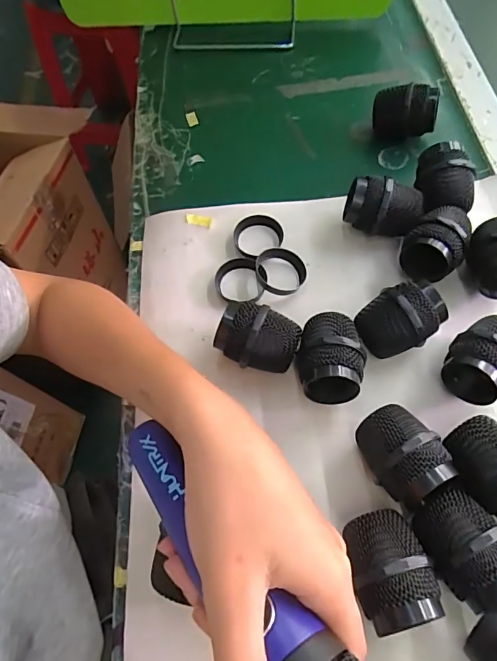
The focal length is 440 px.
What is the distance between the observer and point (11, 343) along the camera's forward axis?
1.064ft

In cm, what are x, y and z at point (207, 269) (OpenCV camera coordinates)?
(-3.6, -5.4, 39.0)

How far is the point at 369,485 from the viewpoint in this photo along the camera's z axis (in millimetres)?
298

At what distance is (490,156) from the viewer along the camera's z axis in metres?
0.427

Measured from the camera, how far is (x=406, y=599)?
0.743ft

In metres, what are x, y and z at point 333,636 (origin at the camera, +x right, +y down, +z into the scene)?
(0.036, 0.128, 0.180)

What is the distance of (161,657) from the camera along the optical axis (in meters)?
0.261

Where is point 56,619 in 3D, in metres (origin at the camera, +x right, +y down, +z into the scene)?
(-0.148, 0.224, 0.339)

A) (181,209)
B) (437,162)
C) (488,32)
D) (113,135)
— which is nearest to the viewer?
(437,162)

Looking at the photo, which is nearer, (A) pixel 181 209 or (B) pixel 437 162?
(B) pixel 437 162

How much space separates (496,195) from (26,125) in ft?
3.130

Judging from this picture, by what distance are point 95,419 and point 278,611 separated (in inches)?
40.07

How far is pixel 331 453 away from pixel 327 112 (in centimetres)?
37.1

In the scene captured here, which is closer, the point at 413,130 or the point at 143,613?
the point at 143,613

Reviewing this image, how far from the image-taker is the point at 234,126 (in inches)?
19.35

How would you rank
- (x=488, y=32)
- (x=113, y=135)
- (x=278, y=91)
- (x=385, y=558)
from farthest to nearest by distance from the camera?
1. (x=113, y=135)
2. (x=488, y=32)
3. (x=278, y=91)
4. (x=385, y=558)

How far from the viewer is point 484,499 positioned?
0.838ft

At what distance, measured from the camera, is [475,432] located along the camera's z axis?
27.3 cm

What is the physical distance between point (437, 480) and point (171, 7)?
80.8cm

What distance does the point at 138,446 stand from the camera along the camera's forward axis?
10.02 inches

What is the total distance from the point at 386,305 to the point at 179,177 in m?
0.261

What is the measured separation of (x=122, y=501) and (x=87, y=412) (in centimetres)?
86.1

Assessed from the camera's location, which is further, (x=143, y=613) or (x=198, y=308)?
(x=198, y=308)
